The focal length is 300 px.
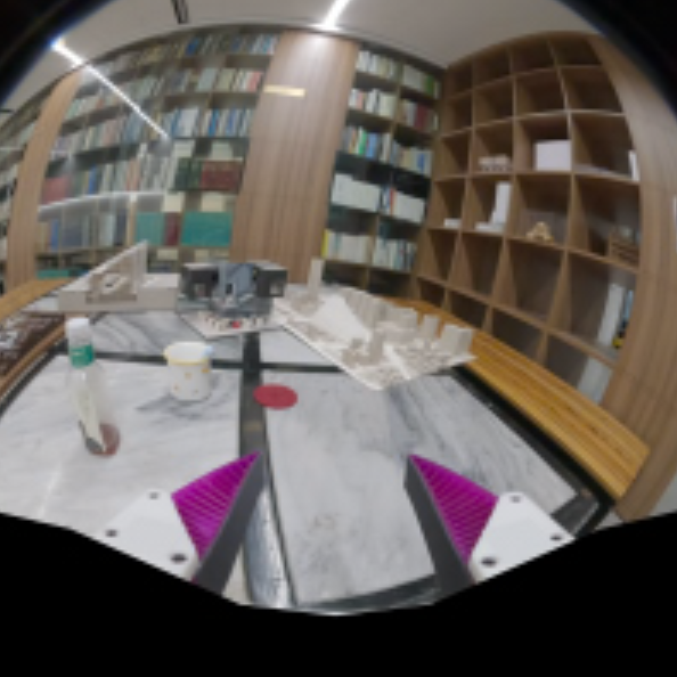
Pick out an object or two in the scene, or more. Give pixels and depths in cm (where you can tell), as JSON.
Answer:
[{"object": "wooden bench", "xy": [535, 401], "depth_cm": 93.8}, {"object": "clear bottle", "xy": [87, 388]}, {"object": "small white cup", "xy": [186, 367], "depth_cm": 48.0}, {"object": "pale marble table", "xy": [329, 476], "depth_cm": 40.9}]

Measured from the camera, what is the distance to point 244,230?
2.245 metres

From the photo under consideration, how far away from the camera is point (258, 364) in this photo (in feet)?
2.362

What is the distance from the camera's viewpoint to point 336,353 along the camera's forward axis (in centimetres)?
85.0

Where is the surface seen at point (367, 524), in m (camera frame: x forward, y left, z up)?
(0.331, -0.038, -0.240)

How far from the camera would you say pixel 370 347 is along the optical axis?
2.739 ft

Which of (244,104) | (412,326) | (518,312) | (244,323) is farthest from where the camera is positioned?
(244,104)

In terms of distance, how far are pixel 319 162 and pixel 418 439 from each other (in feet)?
7.802

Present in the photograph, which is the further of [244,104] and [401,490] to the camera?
[244,104]

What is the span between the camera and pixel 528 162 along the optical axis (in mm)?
1494

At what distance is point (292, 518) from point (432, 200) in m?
2.839

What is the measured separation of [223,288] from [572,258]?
1700mm

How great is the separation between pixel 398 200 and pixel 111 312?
8.021 feet

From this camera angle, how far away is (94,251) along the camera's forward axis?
2016mm

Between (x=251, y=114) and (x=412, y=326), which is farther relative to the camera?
(x=251, y=114)

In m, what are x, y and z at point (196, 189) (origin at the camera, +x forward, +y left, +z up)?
(2.016, 1.150, 1.219)

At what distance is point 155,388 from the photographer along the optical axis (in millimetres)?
524

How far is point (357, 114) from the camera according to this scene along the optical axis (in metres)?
2.158
